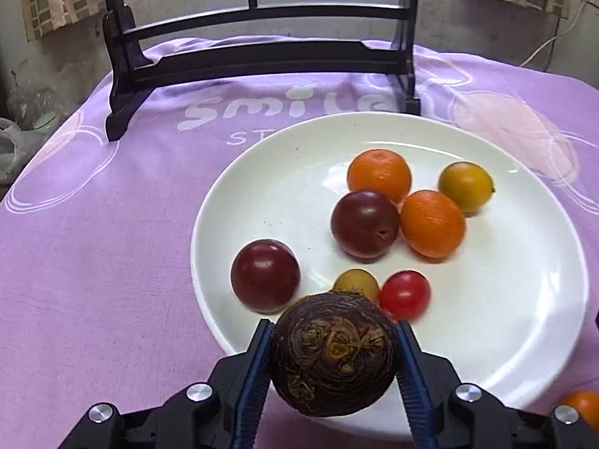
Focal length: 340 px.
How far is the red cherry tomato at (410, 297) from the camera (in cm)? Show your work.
Actual span ~ 2.7 cm
Edges: (383, 284), (428, 307)
Apparent span = sqrt((428 - 383)**2 + (307 - 284)**2) = 51 px
Distance = focal length * actual span / apparent span = 340 * 2.7 / 51 = 18.0 cm
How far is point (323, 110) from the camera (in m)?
0.33
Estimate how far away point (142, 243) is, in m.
0.22
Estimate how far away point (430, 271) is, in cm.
20.9
